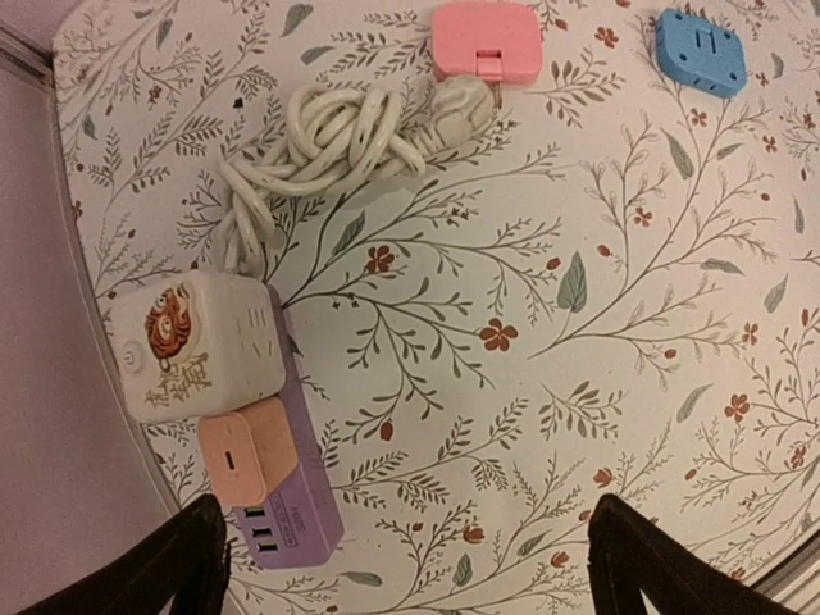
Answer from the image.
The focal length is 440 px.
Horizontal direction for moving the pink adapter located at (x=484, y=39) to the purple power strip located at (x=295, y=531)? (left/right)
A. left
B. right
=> A
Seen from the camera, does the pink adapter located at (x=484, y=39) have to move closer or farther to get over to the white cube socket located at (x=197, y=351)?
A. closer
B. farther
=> A
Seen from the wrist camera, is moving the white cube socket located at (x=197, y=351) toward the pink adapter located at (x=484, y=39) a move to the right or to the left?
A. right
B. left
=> A
